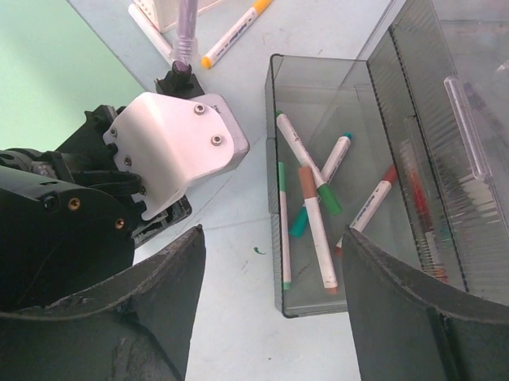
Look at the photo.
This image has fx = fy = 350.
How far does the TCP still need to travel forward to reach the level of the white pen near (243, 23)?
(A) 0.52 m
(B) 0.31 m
B

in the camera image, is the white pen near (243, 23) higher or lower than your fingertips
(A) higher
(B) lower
A

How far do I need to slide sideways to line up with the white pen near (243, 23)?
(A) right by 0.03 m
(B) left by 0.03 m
B

